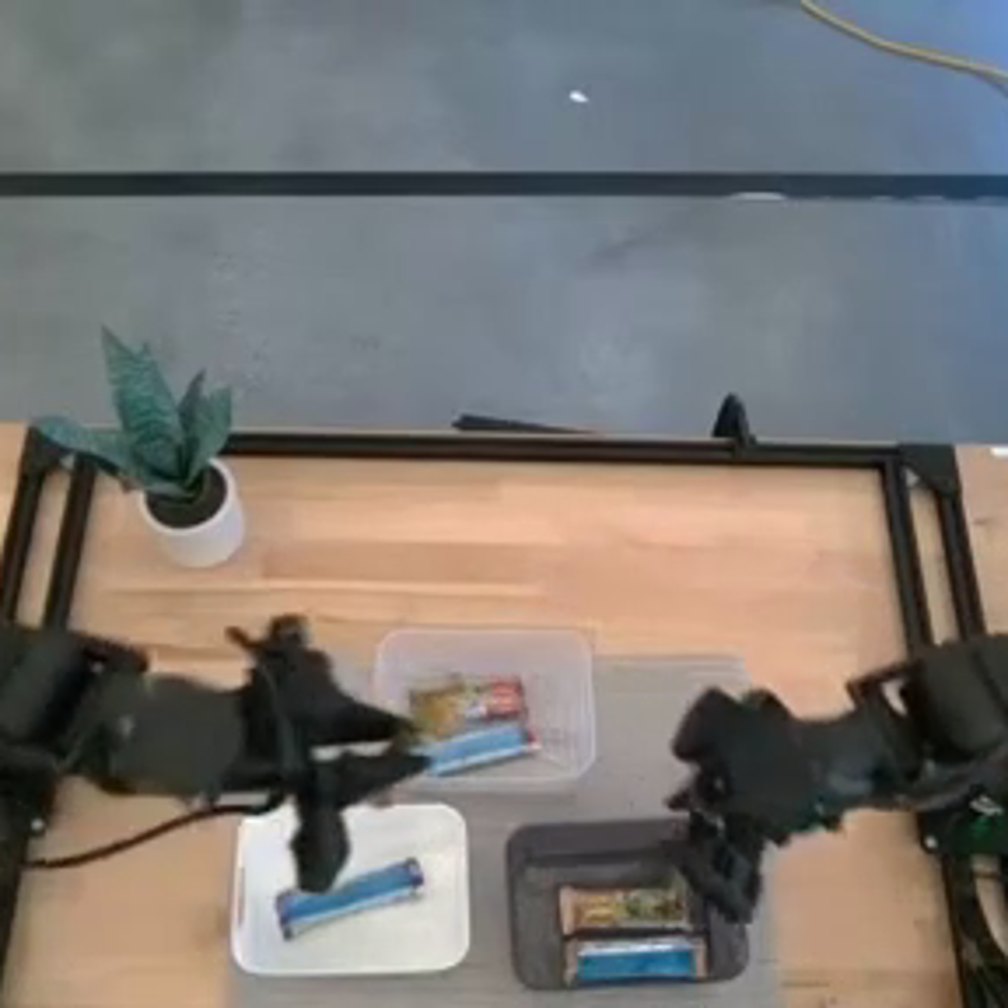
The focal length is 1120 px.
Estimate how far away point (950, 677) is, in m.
0.648
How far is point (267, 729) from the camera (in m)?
0.655
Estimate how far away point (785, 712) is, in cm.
82.1
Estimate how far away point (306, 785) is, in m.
0.697
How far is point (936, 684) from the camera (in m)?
0.651
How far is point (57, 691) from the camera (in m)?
0.637
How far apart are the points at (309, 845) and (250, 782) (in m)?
0.060
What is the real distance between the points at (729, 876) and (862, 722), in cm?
13.2
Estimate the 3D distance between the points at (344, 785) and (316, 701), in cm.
7.0
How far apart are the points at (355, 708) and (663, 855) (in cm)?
25.6
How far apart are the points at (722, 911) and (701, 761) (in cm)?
9.9
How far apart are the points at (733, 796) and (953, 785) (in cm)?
14.5
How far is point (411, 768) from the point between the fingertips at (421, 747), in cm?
2.3
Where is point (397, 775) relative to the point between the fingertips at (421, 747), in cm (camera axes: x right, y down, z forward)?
-1.5, 1.6, -2.0
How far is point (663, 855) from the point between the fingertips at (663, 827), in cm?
3.2
